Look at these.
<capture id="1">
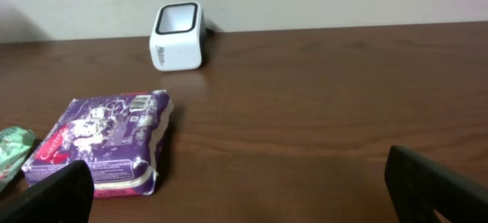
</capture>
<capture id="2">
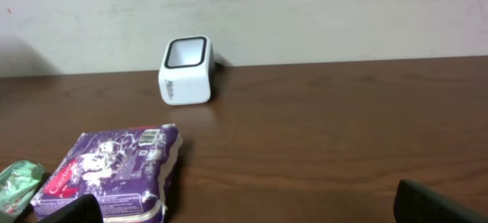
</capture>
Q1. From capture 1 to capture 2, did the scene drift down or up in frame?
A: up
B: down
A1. B: down

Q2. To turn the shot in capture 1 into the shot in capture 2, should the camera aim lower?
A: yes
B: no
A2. B: no

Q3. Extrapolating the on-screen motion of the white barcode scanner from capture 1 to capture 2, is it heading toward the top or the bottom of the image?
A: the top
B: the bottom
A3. B: the bottom

